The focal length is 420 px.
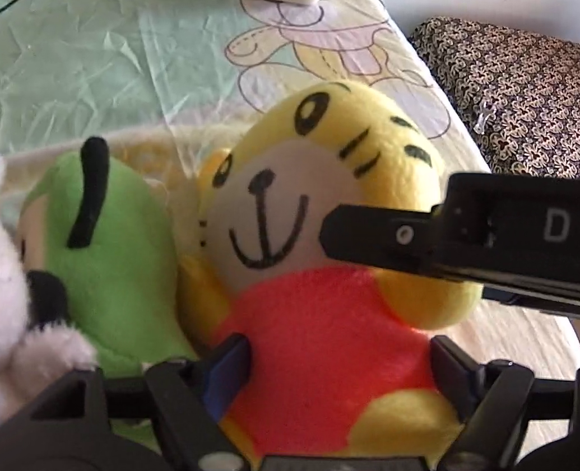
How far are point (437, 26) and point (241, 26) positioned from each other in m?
0.39

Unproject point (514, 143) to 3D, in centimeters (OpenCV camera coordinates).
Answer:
(30.1, -12.9, 50.3)

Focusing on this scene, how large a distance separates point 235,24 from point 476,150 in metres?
0.24

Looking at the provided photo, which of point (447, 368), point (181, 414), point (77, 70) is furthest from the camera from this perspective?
point (77, 70)

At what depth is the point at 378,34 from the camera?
0.35 m

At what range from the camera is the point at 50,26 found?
324mm

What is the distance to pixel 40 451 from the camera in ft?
0.20

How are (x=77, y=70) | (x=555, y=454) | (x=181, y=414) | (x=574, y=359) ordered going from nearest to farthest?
(x=555, y=454) → (x=181, y=414) → (x=574, y=359) → (x=77, y=70)

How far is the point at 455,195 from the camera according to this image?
0.08m

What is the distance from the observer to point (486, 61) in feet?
1.88

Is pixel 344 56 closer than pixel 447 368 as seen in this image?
No

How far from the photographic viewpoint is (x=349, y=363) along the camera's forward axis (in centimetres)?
11.7

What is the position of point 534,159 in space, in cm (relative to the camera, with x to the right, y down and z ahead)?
(32.9, -10.6, 49.4)

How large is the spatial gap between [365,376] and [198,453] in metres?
0.06

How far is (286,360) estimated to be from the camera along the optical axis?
125 mm

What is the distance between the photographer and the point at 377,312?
0.12 m

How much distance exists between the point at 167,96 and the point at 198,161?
0.222ft

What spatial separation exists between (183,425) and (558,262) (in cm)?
7.9

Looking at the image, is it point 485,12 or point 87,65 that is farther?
point 485,12

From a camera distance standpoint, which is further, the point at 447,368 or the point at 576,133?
the point at 576,133

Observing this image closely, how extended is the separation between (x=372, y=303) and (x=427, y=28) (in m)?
0.64

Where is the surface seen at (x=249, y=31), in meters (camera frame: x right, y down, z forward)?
(-0.040, -0.178, 0.337)

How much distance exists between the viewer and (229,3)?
35.2 cm
